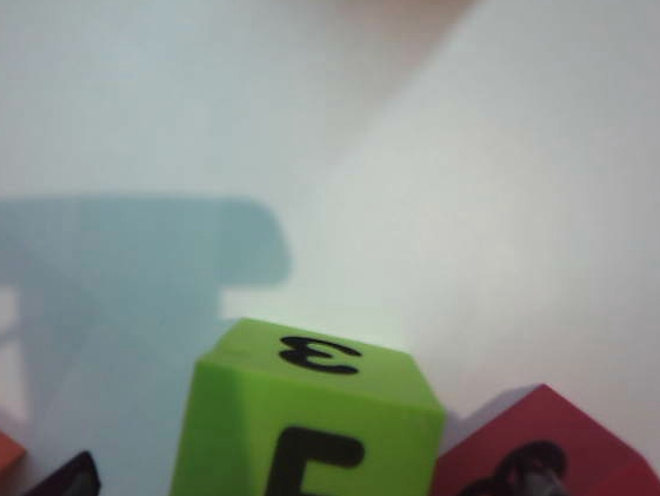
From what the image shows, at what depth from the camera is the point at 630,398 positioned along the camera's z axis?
0.154 meters

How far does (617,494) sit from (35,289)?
0.507 ft

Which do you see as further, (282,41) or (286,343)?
(282,41)

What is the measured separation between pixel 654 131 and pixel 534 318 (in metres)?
0.065

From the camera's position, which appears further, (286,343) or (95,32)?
(95,32)

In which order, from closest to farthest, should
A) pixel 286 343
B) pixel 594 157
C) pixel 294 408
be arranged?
pixel 294 408 → pixel 286 343 → pixel 594 157

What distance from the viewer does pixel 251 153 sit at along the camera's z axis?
0.507 ft

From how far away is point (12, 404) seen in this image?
0.156m

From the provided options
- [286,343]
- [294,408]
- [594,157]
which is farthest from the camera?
[594,157]

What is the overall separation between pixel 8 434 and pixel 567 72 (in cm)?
19.1

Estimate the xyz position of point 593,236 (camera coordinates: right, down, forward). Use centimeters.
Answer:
(7.7, -0.3, 15.4)

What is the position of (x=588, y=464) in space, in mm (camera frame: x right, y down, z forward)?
(56, 47, 113)

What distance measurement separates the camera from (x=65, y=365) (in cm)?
15.6

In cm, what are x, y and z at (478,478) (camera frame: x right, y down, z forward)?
(3.8, 5.9, 13.5)

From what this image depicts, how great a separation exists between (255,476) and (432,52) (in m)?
0.120

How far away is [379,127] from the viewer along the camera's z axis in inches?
6.06

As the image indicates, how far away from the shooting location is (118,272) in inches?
6.12

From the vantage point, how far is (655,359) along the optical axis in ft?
0.504

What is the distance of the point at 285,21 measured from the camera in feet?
0.506

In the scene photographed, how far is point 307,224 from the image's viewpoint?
154 millimetres

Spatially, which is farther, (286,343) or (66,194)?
(66,194)

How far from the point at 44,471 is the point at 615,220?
0.181 m
